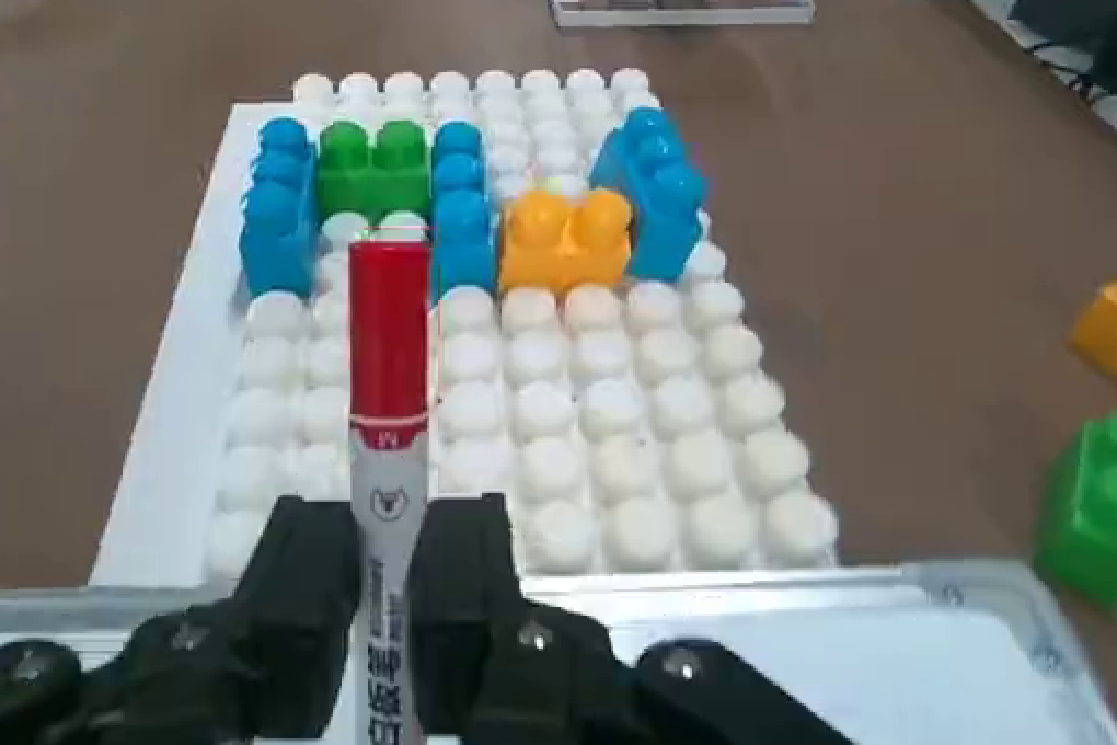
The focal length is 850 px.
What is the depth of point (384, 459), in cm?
13.0
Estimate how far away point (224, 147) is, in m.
0.570
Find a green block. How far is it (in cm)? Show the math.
Location: (1087, 537)
Endpoints: (1087, 423), (1087, 594)
Span in the image = 594 - 423 = 171 px
Actual span ~ 7.1 cm
Depth = focal length * actual span / span in the image = 850 * 7.1 / 171 = 35.3 cm
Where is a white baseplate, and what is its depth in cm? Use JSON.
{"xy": [645, 456], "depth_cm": 35.1}
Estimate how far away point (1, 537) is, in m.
0.361
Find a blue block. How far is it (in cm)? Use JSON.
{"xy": [279, 204], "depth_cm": 41.1}
